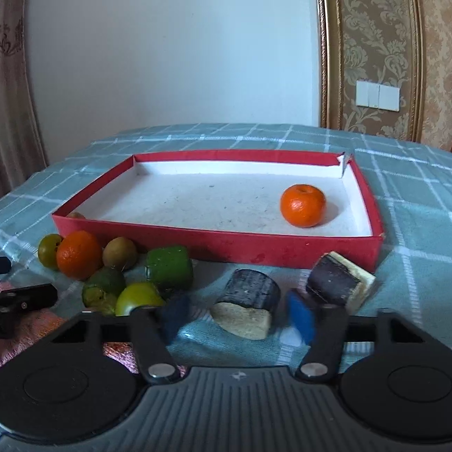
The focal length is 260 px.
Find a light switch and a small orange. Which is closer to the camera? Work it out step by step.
Light switch: at (388, 99), depth ≈ 70.8 cm
Small orange: at (301, 203), depth ≈ 22.5 cm
Compare the depths: 22.5 < 70.8
Closer: small orange
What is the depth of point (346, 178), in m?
0.31
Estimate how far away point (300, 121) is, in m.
0.87
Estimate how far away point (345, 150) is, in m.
0.44
